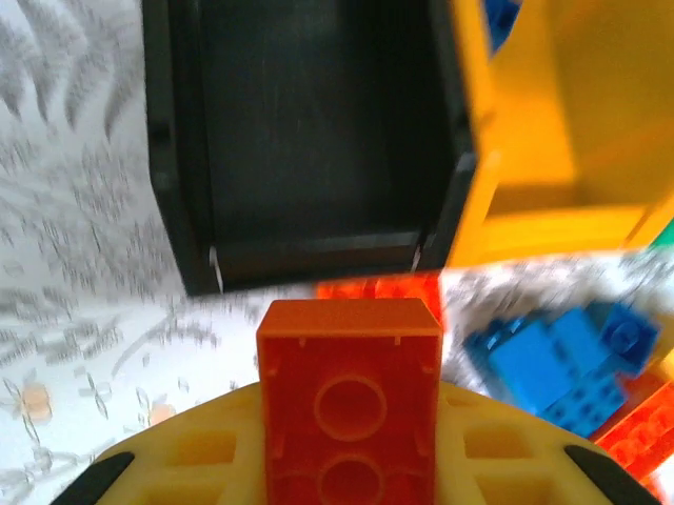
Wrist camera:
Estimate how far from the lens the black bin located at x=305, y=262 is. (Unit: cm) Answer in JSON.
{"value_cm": 18.2}

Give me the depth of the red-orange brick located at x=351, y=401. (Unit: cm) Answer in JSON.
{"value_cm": 6.5}

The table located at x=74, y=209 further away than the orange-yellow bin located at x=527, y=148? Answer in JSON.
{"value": false}

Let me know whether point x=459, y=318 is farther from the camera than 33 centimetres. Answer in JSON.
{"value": false}

